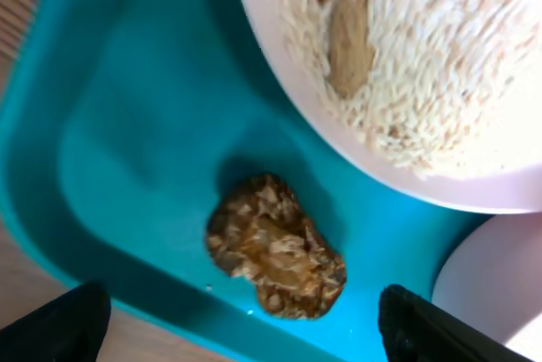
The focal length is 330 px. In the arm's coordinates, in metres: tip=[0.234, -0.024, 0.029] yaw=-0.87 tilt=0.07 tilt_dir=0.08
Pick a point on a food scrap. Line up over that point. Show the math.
Food scrap: pixel (275, 246)
Spot straight below the gripper: (240, 256)
Error right in the picture ≈ 0.012 m
Error up in the picture ≈ 0.003 m
Picture right, in the arm's axes = (cos(yaw), sin(yaw)) = (cos(-0.87), sin(-0.87)) = (0.645, -0.764)
Picture up, in the arm's axes = (-sin(yaw), cos(yaw)) = (0.764, 0.645)
Move = error right × picture right + error up × picture up = 0.012 × (0.645, -0.764) + 0.003 × (0.764, 0.645) = (0.010, -0.007) m
Goal = tip + move = (0.234, -0.024) + (0.010, -0.007) = (0.244, -0.031) m
Distance to move = √(0.010² + (-0.007)²) = 0.012 m
Lined up to begin with (within 0.02 m)? 0.012 < 0.02, so yes
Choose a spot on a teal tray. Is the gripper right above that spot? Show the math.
Teal tray: pixel (115, 151)
Spot straight below the gripper: (240, 256)
Error right in the picture ≈ -0.045 m
Error up in the picture ≈ 0.032 m
Picture right, in the arm's axes = (cos(yaw), sin(yaw)) = (cos(-0.87), sin(-0.87)) = (0.645, -0.764)
Picture up, in the arm's axes = (-sin(yaw), cos(yaw)) = (0.764, 0.645)
Move = error right × picture right + error up × picture up = -0.045 × (0.645, -0.764) + 0.032 × (0.764, 0.645) = (-0.005, 0.055) m
Goal = tip + move = (0.234, -0.024) + (-0.005, 0.055) = (0.229, 0.031) m
Distance to move = √((-0.005)² + 0.055²) = 0.055 m
Lined up (within 0.02 m)? 0.055 ≥ 0.02, so no
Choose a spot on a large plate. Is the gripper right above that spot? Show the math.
Large plate: pixel (486, 175)
Spot straight below the gripper: (240, 256)
Error right in the picture ≈ 0.090 m
Error up in the picture ≈ 0.025 m
Picture right, in the arm's axes = (cos(yaw), sin(yaw)) = (cos(-0.87), sin(-0.87)) = (0.645, -0.764)
Picture up, in the arm's axes = (-sin(yaw), cos(yaw)) = (0.764, 0.645)
Move = error right × picture right + error up × picture up = 0.090 × (0.645, -0.764) + 0.025 × (0.764, 0.645) = (0.077, -0.053) m
Goal = tip + move = (0.234, -0.024) + (0.077, -0.053) = (0.311, -0.077) m
Distance to move = √(0.077² + (-0.053)²) = 0.093 m
Lined up (within 0.02 m)? 0.093 ≥ 0.02, so no
